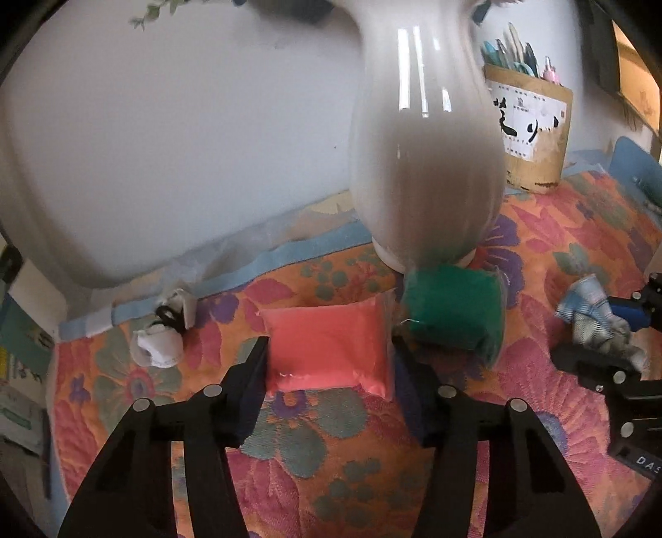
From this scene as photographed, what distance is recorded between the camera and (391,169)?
0.325ft

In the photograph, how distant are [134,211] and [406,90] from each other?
232mm

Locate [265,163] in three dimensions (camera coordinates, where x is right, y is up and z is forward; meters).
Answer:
(-0.052, 0.094, 0.193)

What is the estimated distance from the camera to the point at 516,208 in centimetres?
16.8

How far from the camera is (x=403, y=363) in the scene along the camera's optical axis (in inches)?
3.68

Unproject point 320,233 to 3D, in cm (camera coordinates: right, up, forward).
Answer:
(-0.6, 3.2, 19.1)

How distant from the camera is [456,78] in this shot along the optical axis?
0.07 metres

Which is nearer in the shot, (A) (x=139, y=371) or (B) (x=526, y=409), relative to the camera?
(B) (x=526, y=409)

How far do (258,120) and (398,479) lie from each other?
0.790 feet

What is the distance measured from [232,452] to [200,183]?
198 millimetres

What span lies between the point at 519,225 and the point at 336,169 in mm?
163

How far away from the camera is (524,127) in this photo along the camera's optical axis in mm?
147

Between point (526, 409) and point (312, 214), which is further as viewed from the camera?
point (312, 214)

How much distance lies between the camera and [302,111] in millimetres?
170

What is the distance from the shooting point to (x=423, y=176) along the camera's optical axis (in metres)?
0.09

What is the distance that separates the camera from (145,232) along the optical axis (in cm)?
19.6

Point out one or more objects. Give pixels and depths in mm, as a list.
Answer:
- white vase (422, 166): 91 mm
- pink pouch (327, 346): 108 mm
- floral cloth (290, 455): 97 mm
